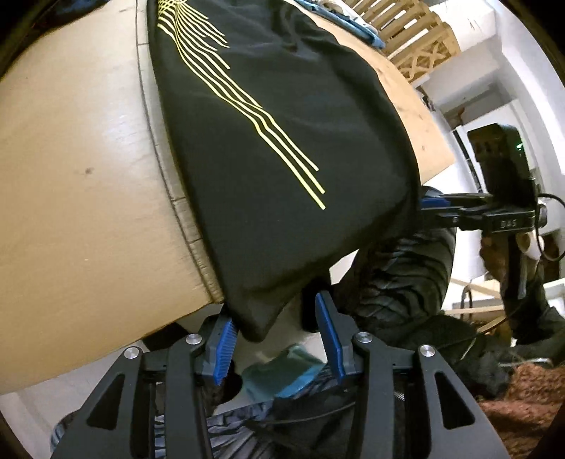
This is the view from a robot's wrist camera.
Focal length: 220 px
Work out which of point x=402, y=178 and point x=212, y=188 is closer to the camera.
point x=212, y=188
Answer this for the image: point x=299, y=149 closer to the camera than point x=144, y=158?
no
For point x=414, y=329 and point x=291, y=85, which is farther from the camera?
point x=414, y=329
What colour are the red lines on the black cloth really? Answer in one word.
Yellow
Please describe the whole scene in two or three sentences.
A dark cloth with yellow lines lies on a light wooden table and hangs over its edge, with a black and blue gripper close to it in the foreground. A second black gripper device is held by a person on the right. A slatted wooden chair back is visible at the top, and dark clothing can be seen below the table.
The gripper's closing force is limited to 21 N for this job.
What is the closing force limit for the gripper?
The closing force limit is 21 N.
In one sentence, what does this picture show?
A gripper with blue-tipped fingers is at the edge of a wooden table where a black cloth with yellow lines hangs partly over the side.
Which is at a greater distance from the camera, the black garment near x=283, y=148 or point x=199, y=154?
the black garment near x=283, y=148
